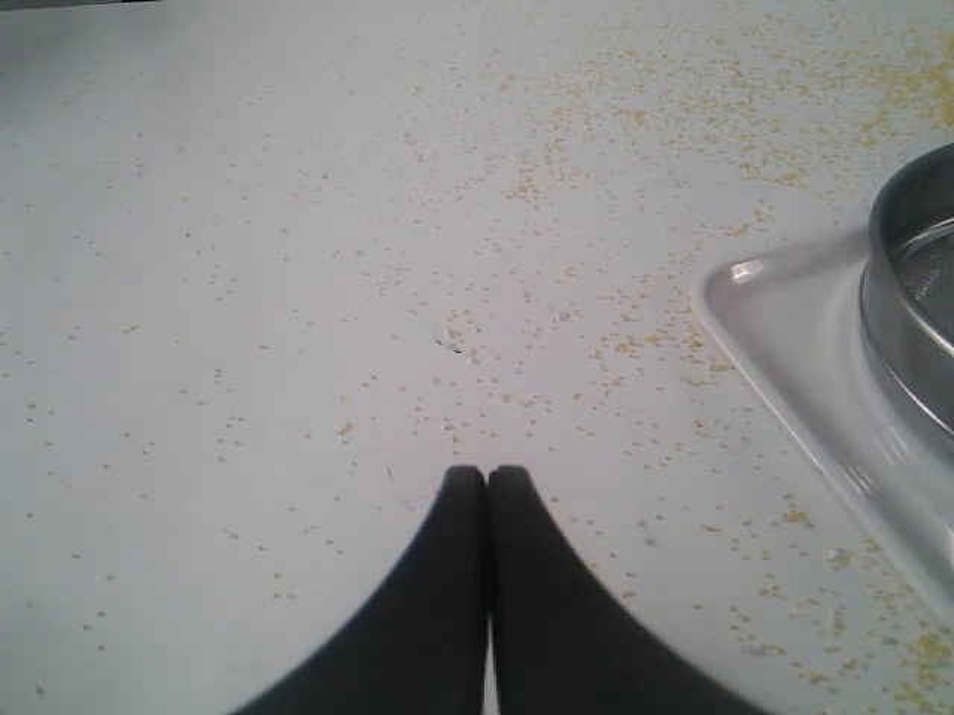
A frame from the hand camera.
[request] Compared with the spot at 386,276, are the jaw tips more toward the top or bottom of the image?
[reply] Bottom
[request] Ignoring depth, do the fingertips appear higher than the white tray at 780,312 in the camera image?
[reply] No
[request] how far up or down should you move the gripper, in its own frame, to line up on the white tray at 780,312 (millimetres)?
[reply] Down: 38 mm
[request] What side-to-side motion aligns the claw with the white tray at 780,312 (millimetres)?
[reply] Right: 134 mm
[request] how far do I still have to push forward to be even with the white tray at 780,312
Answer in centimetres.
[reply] 20.9 cm
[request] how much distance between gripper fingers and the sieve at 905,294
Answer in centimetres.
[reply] 21.0 cm
